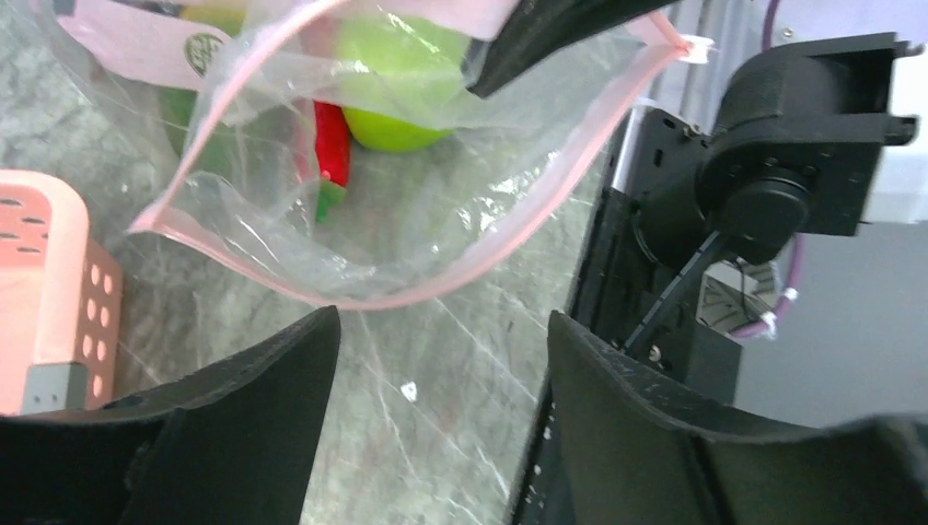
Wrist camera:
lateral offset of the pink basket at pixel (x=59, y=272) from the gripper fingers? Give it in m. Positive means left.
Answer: 0.126
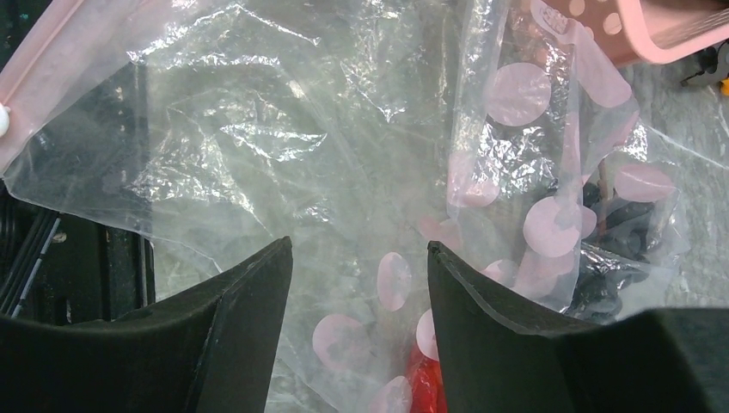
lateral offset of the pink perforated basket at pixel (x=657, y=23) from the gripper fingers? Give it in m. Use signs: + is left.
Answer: -0.200
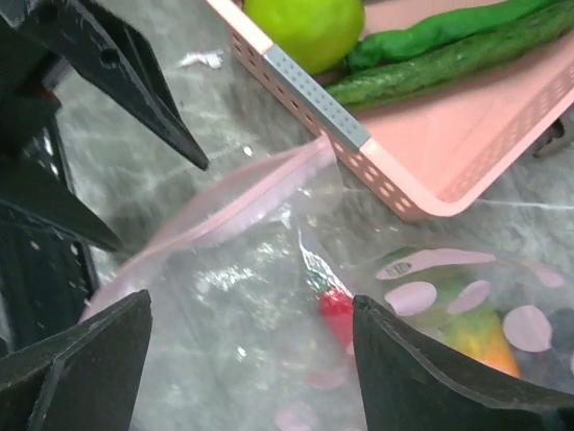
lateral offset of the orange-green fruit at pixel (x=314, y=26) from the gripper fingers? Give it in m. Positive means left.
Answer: -0.035
